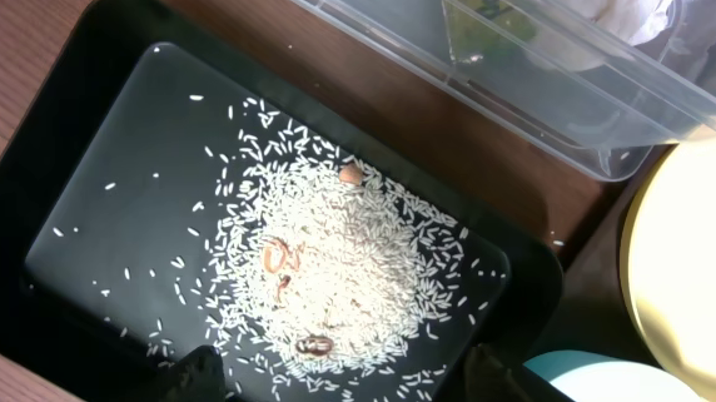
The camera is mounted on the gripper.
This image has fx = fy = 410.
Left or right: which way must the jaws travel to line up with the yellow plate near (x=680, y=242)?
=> For the yellow plate near (x=680, y=242), it's right.
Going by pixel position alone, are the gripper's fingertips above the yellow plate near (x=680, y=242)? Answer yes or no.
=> No.
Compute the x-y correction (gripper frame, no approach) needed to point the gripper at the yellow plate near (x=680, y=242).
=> It's 20.2 centimetres to the right and 4.4 centimetres down.
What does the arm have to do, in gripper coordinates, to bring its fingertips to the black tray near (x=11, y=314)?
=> The fingertips will meet the black tray near (x=11, y=314) after a gripper-frame move of 17.9 centimetres to the left, 6.9 centimetres down and 10.2 centimetres forward.
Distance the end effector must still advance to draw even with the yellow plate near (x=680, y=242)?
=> Around 14.0 centimetres to go.
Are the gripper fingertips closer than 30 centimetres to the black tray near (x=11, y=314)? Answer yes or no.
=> yes
